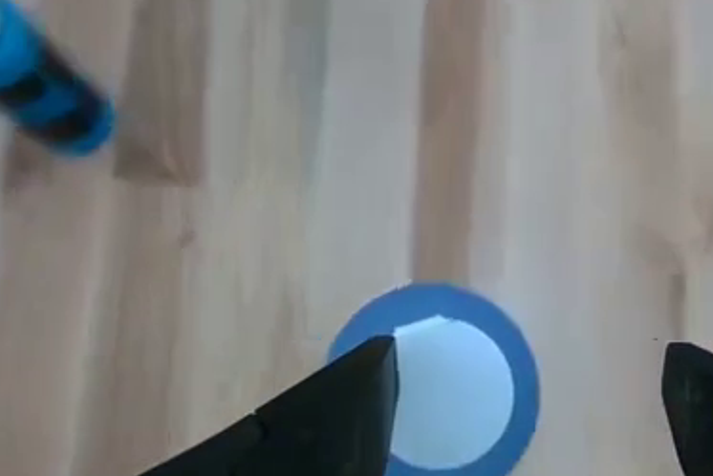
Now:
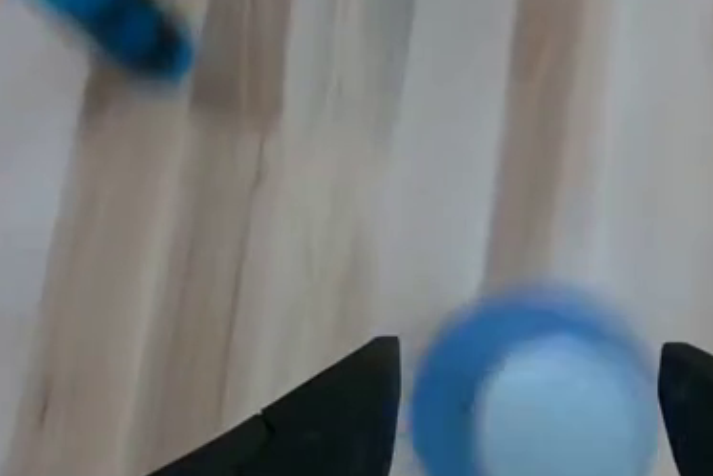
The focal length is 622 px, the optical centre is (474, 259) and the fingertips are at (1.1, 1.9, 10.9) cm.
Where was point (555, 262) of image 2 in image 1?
[473, 290]
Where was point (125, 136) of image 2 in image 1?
[50, 201]
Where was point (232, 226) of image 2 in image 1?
[162, 282]
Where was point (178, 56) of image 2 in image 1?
[99, 122]
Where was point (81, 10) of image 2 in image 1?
out of view
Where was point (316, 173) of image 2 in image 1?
[242, 225]
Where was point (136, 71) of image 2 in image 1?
[56, 139]
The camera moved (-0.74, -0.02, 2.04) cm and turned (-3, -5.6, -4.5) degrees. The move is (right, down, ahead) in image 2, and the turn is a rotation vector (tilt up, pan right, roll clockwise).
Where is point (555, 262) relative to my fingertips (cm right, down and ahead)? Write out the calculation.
In image 1: (473, 290)
Lens distortion: small
Corrected for the turn = (473, 290) rotated by (3, 5.6, 4.5) degrees = (533, 260)
Shift in x = 533 − 555 = -22 px
Pixels from centre = 533 − 474 = 59 px
Depth = (focal length × move right − pixels from centre × move ahead) / shift = (622 × (-0.74) − 59 × 2.04) / (-22) = (-460.28 − 120.36) / (-22) = -580.64 / (-22) = 26.4 cm
Right of the camera = (x − centre x) × depth / focal length = (555 − 474) × 26.4 / 622 = 3.4 cm
Down from the camera = (y − centre y) × depth / focal length = (262 − 259) × 26.4 / 622 = 0.1 cm
From the fingertips = (right, down, depth) − fingertips = (3.4, 0.1, 26.4) − (1.1, 1.9, 10.9) = (2.3, -1.8, 15.5) cm
Would the fingertips close on that exact spot? no
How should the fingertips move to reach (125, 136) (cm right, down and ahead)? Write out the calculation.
In image 1: (50, 201)
Lens distortion: small, but the parallax is too slight for a reliable depth
Depth by eye ≈ 25.6 cm
Right of the camera = (x − centre x) × depth / focal length = (125 − 474) × 25.6 / 622 = -14.4 cm
Down from the camera = (y − centre y) × depth / focal length = (136 − 259) × 25.6 / 622 = -5.1 cm
From the fingertips = (right, down, depth) − fingertips = (-14.4, -5.1, 25.6) − (1.1, 1.9, 10.9) = (-15.5, -7.0, 14.7) cm
Would the fingertips close on that exact spot? no
